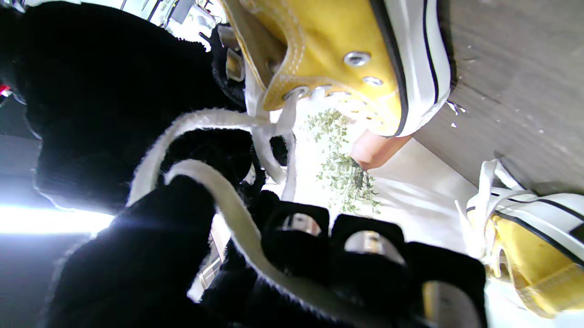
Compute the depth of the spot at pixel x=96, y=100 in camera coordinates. 11.1 cm
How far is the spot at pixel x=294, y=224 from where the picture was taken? 7.9 cm
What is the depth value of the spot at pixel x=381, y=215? 49.2 cm
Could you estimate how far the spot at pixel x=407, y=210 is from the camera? 46.3 cm
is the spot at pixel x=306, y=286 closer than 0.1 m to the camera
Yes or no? Yes
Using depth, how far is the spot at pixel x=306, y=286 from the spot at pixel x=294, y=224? 1.9 cm
